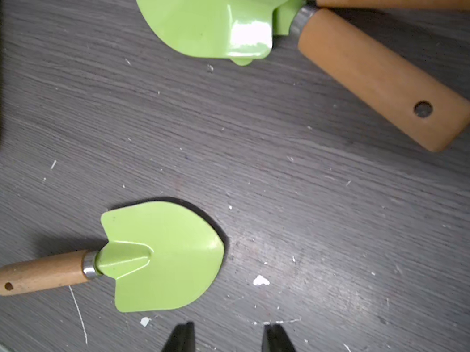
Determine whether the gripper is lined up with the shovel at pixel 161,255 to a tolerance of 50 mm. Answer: No
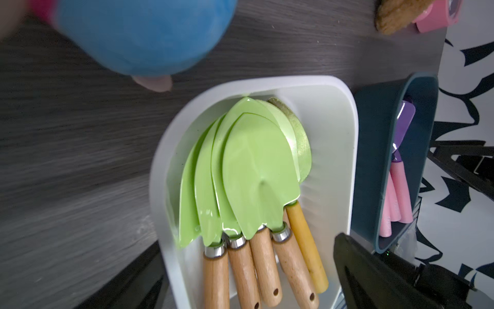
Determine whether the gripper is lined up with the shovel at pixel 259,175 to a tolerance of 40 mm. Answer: Yes
